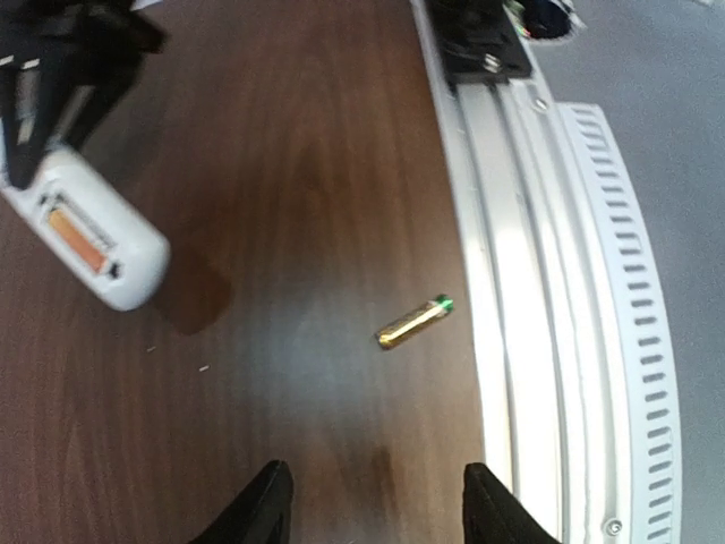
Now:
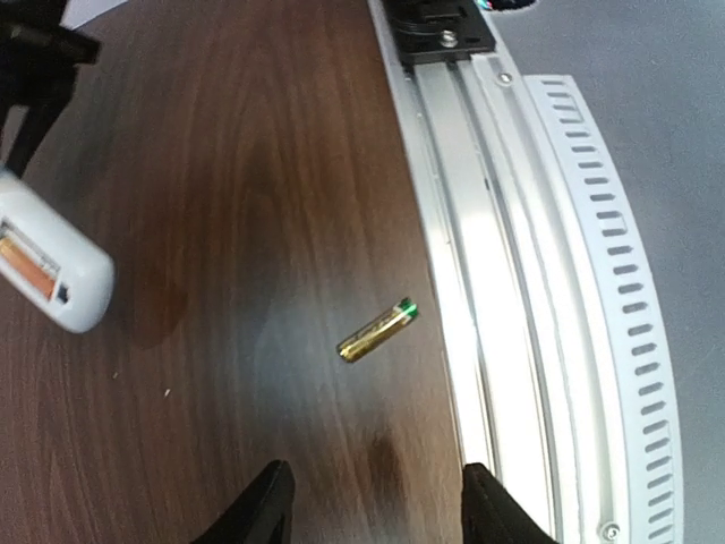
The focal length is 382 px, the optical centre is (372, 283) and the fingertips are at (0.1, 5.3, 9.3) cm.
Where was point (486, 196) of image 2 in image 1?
[518, 210]
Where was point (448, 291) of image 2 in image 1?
[479, 295]
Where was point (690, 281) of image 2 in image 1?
[696, 301]
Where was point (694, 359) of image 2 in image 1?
[698, 372]
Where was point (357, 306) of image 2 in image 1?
[396, 300]
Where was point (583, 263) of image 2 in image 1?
[602, 277]
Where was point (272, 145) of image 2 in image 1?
[323, 146]
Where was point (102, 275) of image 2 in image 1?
[156, 256]
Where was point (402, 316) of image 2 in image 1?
[439, 309]
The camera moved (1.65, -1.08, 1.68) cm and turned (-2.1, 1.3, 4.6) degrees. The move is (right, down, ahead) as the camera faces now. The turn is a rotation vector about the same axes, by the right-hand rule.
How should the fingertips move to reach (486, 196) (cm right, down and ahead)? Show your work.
Same point in image 1: (518, 210)
Lens distortion: too large to triangulate
Depth ≈ 20.1 cm
Right of the camera ≈ 6.3 cm
Down from the camera ≈ -4.8 cm
Offset = (right, down, depth) − fingertips = (6.3, -4.8, 20.1) − (0.1, 5.3, 9.3) = (6.2, -10.1, 10.8) cm
Between the fingers? no
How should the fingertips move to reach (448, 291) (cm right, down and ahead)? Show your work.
Same point in image 1: (479, 295)
Lens distortion: too large to triangulate
Depth ≈ 19.0 cm
Right of the camera = (x − centre x) × depth ÷ focal length = (448 − 372) × 19.0 ÷ 382 = 3.8 cm
Down from the camera = (y − centre y) × depth ÷ focal length = (291 − 283) × 19.0 ÷ 382 = 0.4 cm
Offset = (right, down, depth) − fingertips = (3.8, 0.4, 19.0) − (0.1, 5.3, 9.3) = (3.7, -4.9, 9.7) cm
Between the fingers? no
